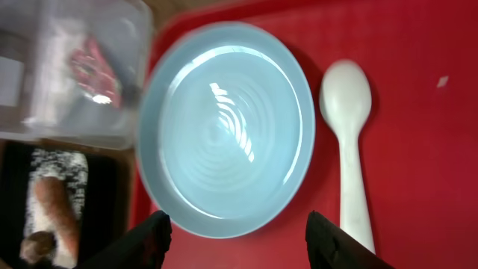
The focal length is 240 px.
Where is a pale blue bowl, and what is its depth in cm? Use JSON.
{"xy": [226, 137], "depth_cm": 22.4}
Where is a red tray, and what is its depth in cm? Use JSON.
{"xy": [408, 38], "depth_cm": 16.0}
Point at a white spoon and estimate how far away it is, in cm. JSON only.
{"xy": [346, 97], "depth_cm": 16.9}
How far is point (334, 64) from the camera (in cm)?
18.1
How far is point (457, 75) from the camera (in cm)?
14.6
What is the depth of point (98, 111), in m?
0.32
